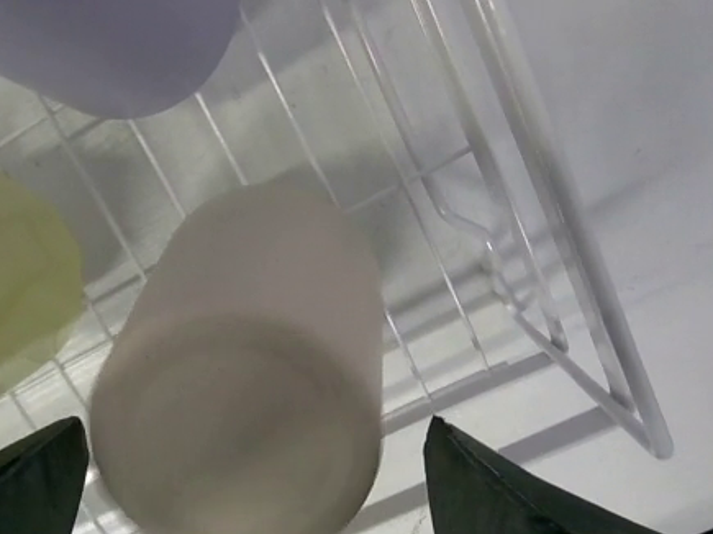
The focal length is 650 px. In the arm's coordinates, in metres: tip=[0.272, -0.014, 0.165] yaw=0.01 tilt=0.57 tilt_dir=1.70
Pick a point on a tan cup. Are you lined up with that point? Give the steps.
Tan cup: pixel (238, 400)
Going straight down, the gripper lands at: (252, 437)
Error right in the image ≈ 0.000 m
Error up in the image ≈ 0.016 m
Image right, in the arm's axes = (cos(yaw), sin(yaw)) = (cos(0.01), sin(0.01)) = (1.000, 0.010)
Image up, in the arm's axes = (-sin(yaw), cos(yaw)) = (-0.010, 1.000)
Move = error right × image right + error up × image up = 0.000 × (1.000, 0.010) + 0.016 × (-0.010, 1.000) = (0.000, 0.016) m
Target = tip + move = (0.272, -0.014) + (0.000, 0.016) = (0.272, 0.002) m
Distance to move = √(0.000² + 0.016²) = 0.016 m
Lined up (within 0.02 m)? 0.016 < 0.02, so yes
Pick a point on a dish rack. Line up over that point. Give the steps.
Dish rack: pixel (381, 85)
Going straight down, the gripper lands at: (252, 437)
Error right in the image ≈ 0.037 m
Error up in the image ≈ 0.089 m
Image right, in the arm's axes = (cos(yaw), sin(yaw)) = (cos(0.01), sin(0.01)) = (1.000, 0.010)
Image up, in the arm's axes = (-sin(yaw), cos(yaw)) = (-0.010, 1.000)
Move = error right × image right + error up × image up = 0.037 × (1.000, 0.010) + 0.089 × (-0.010, 1.000) = (0.036, 0.089) m
Target = tip + move = (0.272, -0.014) + (0.036, 0.089) = (0.308, 0.075) m
Distance to move = √(0.036² + 0.089²) = 0.096 m
Lined up to begin with (within 0.02 m)? 0.096 ≥ 0.02, so no
